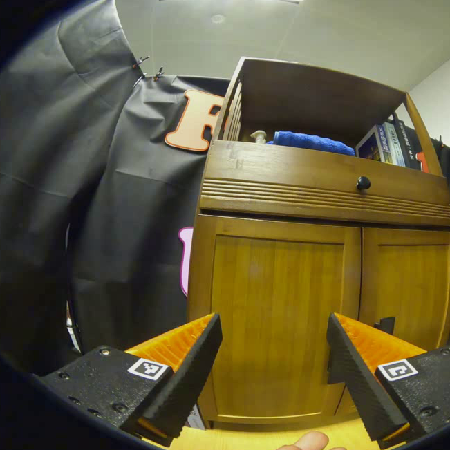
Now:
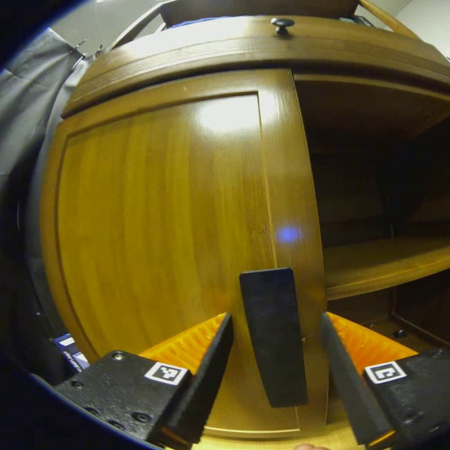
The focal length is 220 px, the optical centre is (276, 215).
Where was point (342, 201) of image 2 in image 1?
hidden
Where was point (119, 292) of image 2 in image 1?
[260, 335]
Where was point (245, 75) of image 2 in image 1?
[339, 231]
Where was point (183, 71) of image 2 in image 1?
[308, 218]
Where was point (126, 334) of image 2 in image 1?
[253, 357]
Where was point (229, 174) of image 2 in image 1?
[327, 287]
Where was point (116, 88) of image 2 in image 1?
[260, 213]
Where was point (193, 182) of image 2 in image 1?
[312, 289]
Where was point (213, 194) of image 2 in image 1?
[320, 295]
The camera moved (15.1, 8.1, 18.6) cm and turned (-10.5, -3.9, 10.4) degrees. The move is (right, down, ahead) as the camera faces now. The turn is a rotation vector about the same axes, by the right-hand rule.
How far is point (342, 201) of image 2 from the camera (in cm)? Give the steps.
Same point in image 1: hidden, so can't triangulate
Estimated depth ≈ 49.2 cm
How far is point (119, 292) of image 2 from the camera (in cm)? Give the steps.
Same point in image 1: (260, 335)
Lens distortion: too large to triangulate
Estimated depth ≈ 13.1 cm
